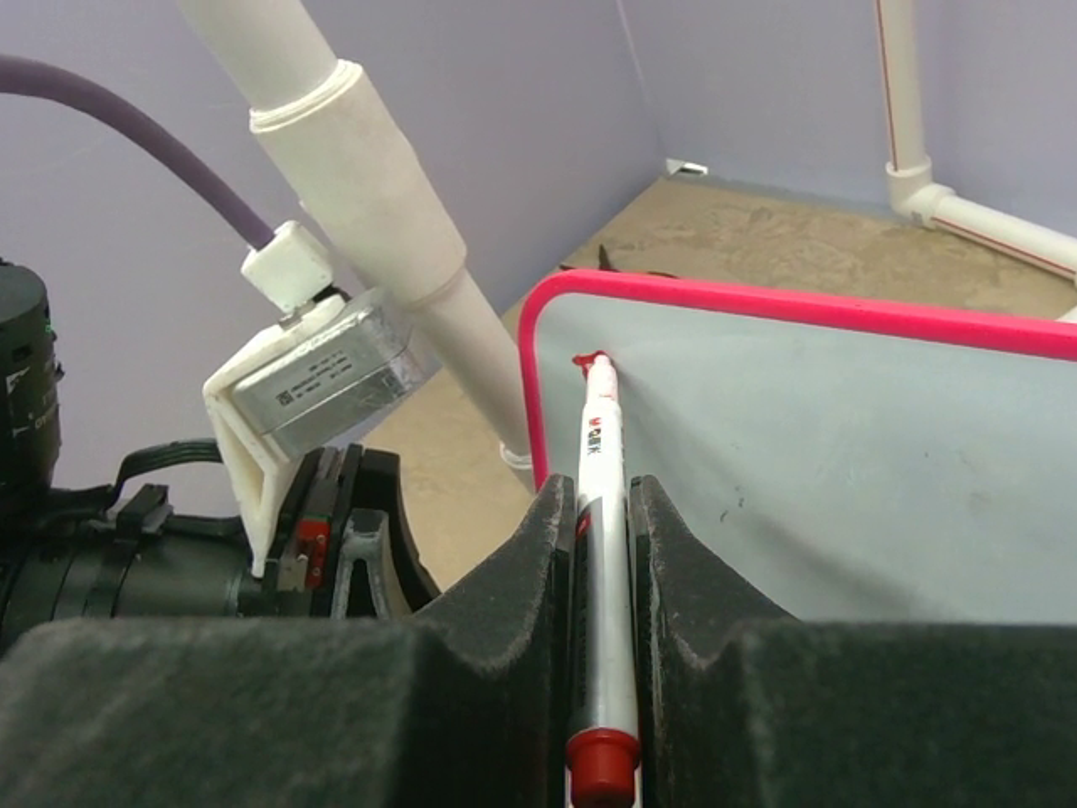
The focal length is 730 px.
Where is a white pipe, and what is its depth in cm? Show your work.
Pixel: (334, 142)
Edge pixels: (337, 246), (429, 184)
Apparent size = √((429 - 337)² + (246 - 184)²) = 111 px
Actual size ≈ 3.1 cm
Distance = focal length × actual size / apparent size = 730 × 3.1 / 111 = 20.4 cm
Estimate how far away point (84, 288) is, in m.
0.485
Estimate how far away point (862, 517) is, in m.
0.172
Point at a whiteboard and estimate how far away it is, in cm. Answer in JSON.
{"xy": [933, 463], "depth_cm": 15.6}
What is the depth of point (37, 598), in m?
0.185
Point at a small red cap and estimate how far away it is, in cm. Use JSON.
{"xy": [601, 749], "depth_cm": 8.6}
